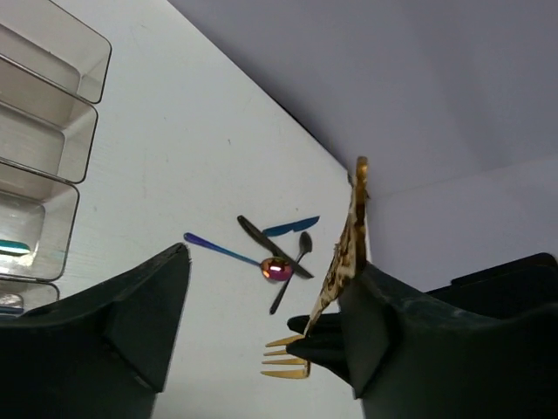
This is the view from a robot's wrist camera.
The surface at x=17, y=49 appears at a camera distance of 317 mm.
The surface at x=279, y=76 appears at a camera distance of 667 mm.
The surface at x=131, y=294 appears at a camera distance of 90 mm.
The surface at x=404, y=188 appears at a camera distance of 1033 mm.
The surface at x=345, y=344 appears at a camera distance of 121 mm.
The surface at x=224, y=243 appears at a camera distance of 489 mm.
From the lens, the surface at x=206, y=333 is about 425 mm away.
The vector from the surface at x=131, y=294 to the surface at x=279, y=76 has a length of 647 mm.
